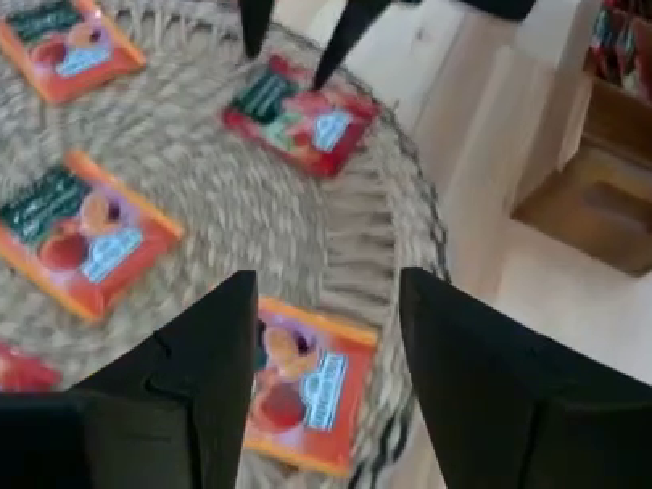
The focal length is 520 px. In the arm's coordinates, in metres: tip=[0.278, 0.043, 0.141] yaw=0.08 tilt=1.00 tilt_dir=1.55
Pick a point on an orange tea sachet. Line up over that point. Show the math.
Orange tea sachet: at (306, 382)
Where the gripper would land: (261, 439)
Error right in the picture: about 0.019 m
Error up in the picture: about 0.024 m
Picture right, in the arm's axes = (cos(yaw), sin(yaw)) = (cos(0.08), sin(0.08)) = (0.997, 0.080)
Picture up, in the arm's axes = (-sin(yaw), cos(yaw)) = (-0.080, 0.997)
Move = error right * picture right + error up * picture up = 0.019 * (0.997, 0.080) + 0.024 * (-0.080, 0.997) = (0.017, 0.025) m
Goal = tip + move = (0.278, 0.043) + (0.017, 0.025) = (0.295, 0.068) m
Distance to move = sqrt(0.017^2 + 0.025^2) = 0.030 m
Lined up before the move (within 0.02 m)? 0.030 >= 0.02, so no
